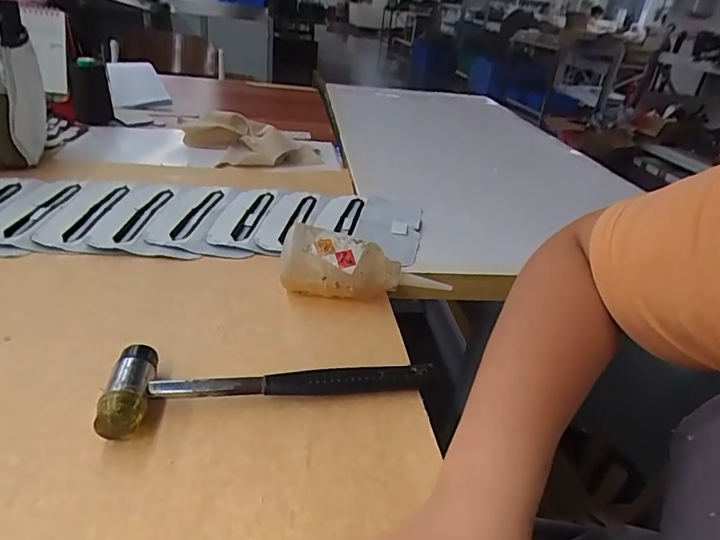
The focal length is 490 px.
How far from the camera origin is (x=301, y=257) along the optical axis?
1.481 feet

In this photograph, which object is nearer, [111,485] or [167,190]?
[111,485]

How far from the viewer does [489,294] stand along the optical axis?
1.848 feet

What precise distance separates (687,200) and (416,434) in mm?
220

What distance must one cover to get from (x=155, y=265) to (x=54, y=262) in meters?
0.096

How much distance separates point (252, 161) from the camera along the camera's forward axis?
31.17 inches

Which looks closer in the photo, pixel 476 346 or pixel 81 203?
pixel 81 203

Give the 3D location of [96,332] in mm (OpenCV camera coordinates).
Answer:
(-222, 52, 410)

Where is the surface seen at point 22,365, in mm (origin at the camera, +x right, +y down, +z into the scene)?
(-258, 73, 373)

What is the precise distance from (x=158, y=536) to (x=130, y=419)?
78 millimetres

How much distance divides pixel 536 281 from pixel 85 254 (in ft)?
1.453

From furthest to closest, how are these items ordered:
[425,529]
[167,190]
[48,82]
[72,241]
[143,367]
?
1. [48,82]
2. [167,190]
3. [72,241]
4. [143,367]
5. [425,529]

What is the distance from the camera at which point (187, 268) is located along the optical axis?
0.515 metres

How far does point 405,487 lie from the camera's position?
0.304 meters

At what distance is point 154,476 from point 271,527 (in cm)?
8.2

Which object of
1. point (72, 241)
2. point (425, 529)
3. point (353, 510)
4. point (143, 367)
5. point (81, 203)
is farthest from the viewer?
point (81, 203)

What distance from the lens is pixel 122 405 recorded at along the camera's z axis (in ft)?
1.035

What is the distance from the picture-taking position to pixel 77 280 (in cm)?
46.9

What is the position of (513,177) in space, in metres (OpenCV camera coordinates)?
(0.346, -0.209, 1.101)

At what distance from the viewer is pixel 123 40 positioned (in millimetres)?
2481

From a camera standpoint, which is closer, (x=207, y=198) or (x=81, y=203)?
(x=81, y=203)

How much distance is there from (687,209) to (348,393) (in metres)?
0.245

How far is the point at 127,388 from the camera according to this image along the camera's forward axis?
0.324 meters
